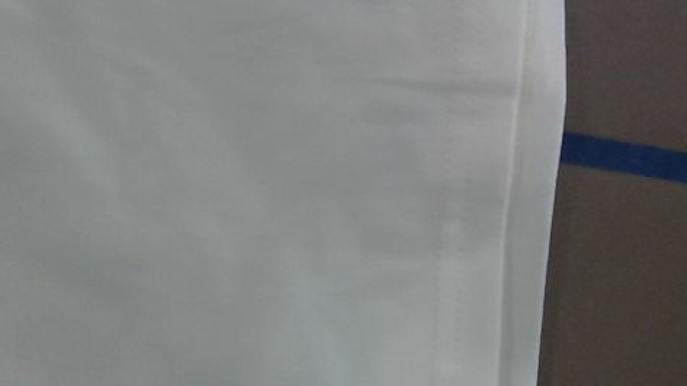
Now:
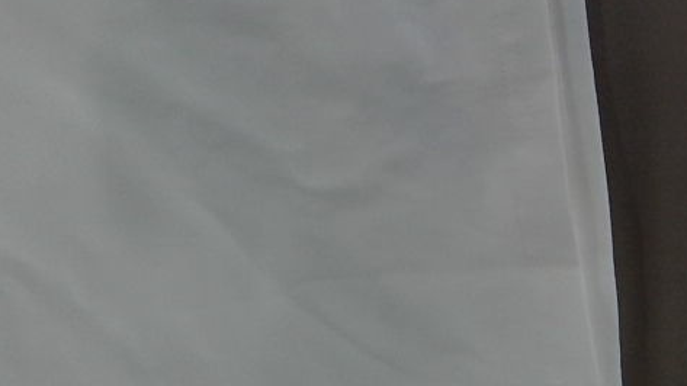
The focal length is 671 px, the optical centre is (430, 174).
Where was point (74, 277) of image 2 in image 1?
out of view
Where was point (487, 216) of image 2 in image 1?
out of view
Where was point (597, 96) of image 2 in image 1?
out of view
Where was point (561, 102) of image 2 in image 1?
out of view
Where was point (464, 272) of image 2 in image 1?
out of view
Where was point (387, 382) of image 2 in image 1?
out of view
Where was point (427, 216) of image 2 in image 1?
out of view
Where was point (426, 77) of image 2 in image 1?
out of view
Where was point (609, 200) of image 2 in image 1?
out of view
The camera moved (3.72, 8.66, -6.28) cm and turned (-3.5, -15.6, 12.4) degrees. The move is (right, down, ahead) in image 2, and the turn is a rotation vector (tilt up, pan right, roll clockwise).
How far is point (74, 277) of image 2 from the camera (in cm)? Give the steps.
In image 1: out of view, so can't triangulate
Depth by eye ≈ 26.7 cm
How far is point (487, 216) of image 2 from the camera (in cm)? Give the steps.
In image 1: out of view, so can't triangulate
Depth by eye ≈ 25.1 cm
